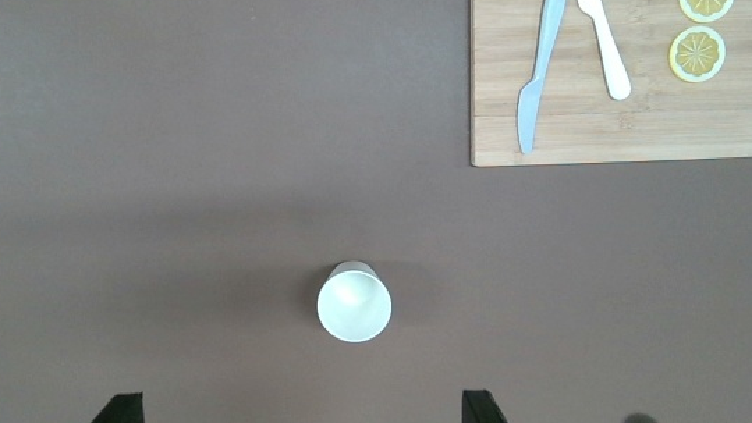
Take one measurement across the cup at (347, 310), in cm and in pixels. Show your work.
Real size ≈ 7.7 cm
Endpoints: (327, 330), (380, 278)
Apparent size = √((380 − 327)² + (330 − 278)²) = 74 px
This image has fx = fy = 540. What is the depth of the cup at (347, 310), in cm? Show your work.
Depth = focal length × real size / apparent size = 540 × 7.7 / 74 = 56.2 cm
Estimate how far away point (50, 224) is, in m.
0.63
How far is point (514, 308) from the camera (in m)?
0.64
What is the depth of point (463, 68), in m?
0.60
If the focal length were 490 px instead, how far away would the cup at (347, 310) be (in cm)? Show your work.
Depth = focal length × real size / apparent size = 490 × 7.7 / 74 = 51.0 cm
